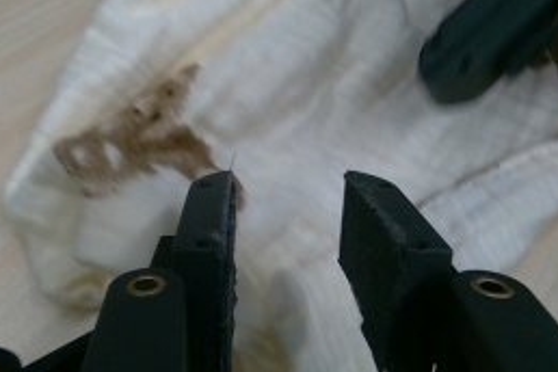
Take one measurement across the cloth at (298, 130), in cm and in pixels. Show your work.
Real size ≈ 16.4 cm
Edge pixels: (100, 4), (509, 265)
Size in the image = √((509 − 100)² + (265 − 4)²) = 485 px
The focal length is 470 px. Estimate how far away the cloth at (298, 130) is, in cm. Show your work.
Depth = focal length × real size / size in the image = 470 × 16.4 / 485 = 15.9 cm
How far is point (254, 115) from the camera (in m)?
0.175
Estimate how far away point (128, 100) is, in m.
0.155
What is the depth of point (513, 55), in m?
0.131
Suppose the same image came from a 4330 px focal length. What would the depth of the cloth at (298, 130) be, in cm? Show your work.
Depth = focal length × real size / size in the image = 4330 × 16.4 / 485 = 146.4 cm
